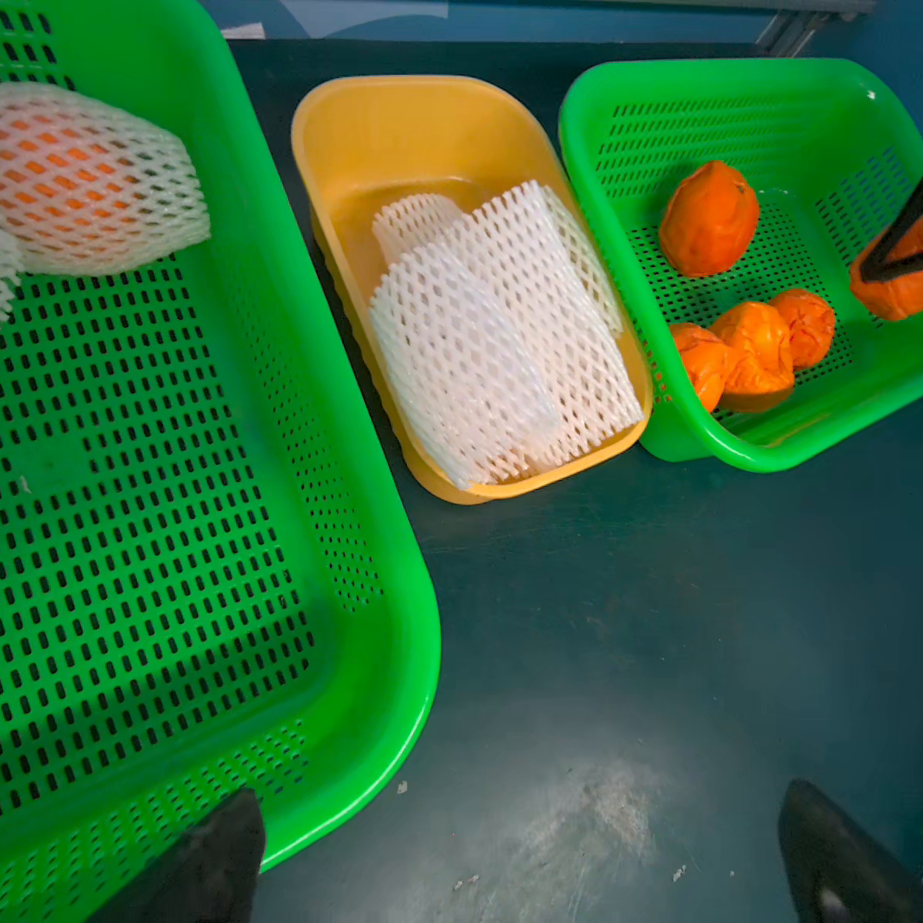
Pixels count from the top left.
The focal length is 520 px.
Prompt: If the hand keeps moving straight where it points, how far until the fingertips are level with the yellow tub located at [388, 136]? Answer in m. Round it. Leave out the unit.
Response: 0.32

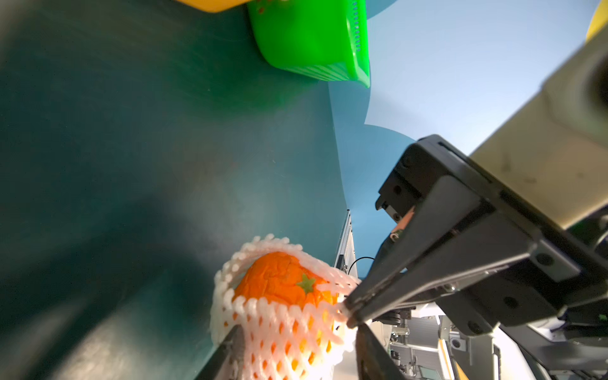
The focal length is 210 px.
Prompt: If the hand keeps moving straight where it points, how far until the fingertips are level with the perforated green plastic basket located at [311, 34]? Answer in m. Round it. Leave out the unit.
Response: 0.16

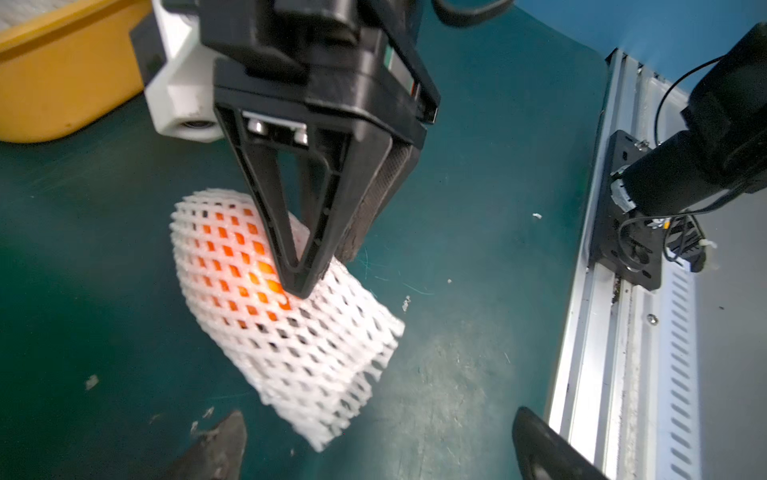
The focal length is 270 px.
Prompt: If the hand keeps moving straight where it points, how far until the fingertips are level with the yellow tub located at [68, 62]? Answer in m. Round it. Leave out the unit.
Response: 0.11

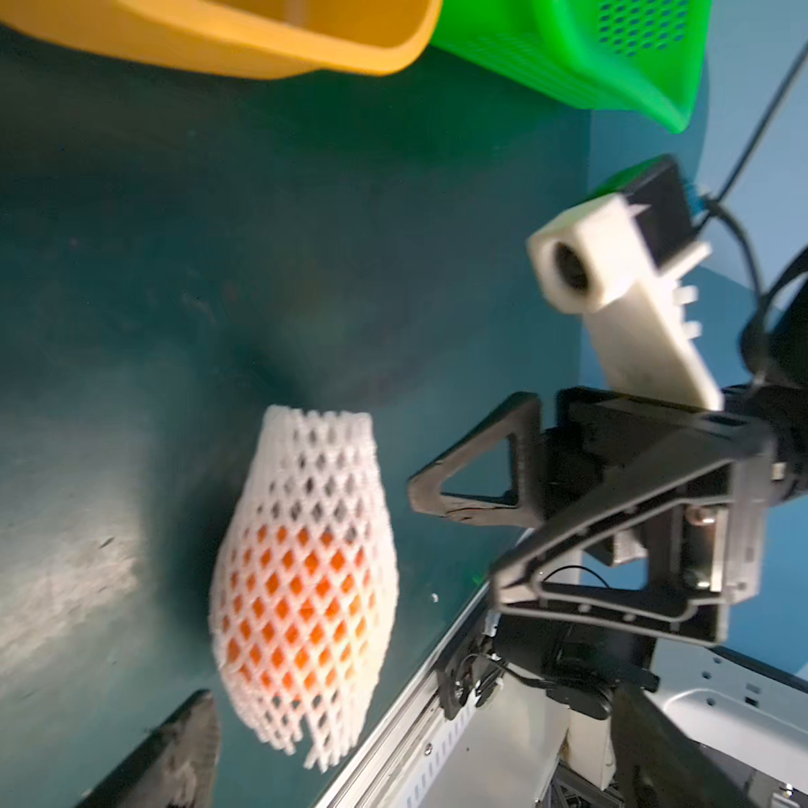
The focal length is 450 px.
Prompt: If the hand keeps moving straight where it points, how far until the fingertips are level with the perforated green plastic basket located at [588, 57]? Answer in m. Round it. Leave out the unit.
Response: 0.17

